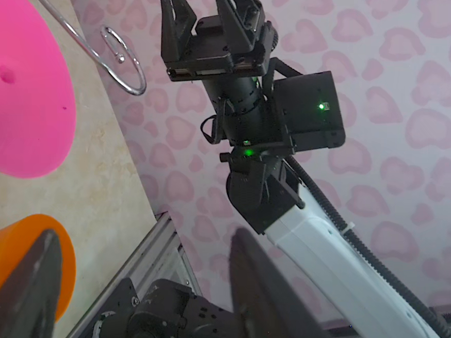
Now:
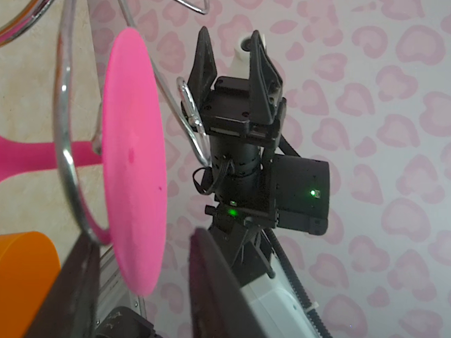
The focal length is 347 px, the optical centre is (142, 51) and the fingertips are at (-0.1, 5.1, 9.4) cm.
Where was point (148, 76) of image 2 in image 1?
out of view
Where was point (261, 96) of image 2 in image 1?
[234, 23]
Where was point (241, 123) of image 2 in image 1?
[223, 58]
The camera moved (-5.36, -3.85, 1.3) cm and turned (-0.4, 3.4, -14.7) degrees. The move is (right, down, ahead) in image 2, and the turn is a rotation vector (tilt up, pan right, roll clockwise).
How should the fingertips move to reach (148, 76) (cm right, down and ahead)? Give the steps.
Match in image 1: out of view, so can't triangulate
Estimated depth ≈ 13.2 cm
Right of the camera = (x - centre x) * depth / focal length = (148 - 142) * 13.2 / 347 = 0.2 cm
Down from the camera = (y - centre y) * depth / focal length = (76 - 51) * 13.2 / 347 = 1.0 cm
From the fingertips = (right, down, depth) - fingertips = (0.2, 1.0, 13.2) - (-0.1, 5.1, 9.4) = (0.3, -4.1, 3.8) cm
Would closing now pinch that exact spot? no
